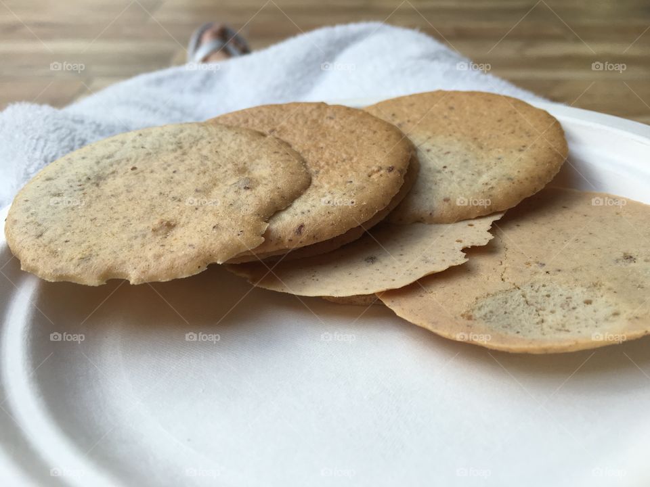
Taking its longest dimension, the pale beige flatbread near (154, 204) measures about 72 millimeters.
